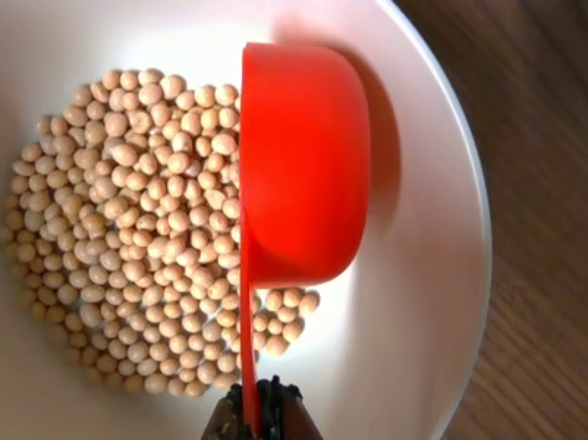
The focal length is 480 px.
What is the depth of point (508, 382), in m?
0.219
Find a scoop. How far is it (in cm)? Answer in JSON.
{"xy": [304, 176], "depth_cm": 9.9}
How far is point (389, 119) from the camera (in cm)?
11.8
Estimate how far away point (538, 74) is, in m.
0.202
